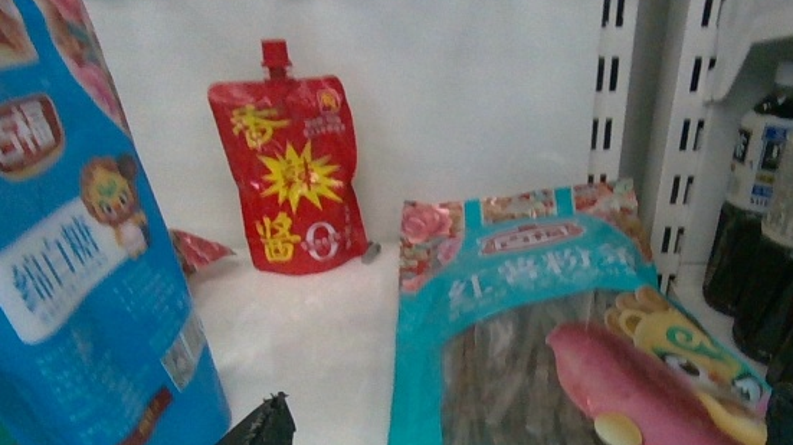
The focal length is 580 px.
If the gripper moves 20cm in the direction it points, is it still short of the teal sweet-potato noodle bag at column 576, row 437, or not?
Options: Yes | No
No
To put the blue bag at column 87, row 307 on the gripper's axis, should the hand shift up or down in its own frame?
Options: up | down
down
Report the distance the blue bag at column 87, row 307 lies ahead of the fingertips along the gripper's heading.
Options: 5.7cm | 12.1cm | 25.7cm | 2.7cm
12.1cm
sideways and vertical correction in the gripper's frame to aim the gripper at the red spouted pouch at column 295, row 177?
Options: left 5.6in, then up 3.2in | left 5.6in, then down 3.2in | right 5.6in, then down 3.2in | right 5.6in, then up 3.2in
left 5.6in, then down 3.2in
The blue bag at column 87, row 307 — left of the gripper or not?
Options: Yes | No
Yes
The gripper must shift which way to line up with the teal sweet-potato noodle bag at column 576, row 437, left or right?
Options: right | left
right
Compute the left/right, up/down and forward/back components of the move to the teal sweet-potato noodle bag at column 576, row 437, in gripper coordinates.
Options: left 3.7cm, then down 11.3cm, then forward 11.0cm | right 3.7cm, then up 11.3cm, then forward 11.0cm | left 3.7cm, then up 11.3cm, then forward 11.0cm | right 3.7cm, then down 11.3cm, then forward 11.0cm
right 3.7cm, then down 11.3cm, then forward 11.0cm
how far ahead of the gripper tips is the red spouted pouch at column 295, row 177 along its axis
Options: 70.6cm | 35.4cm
35.4cm
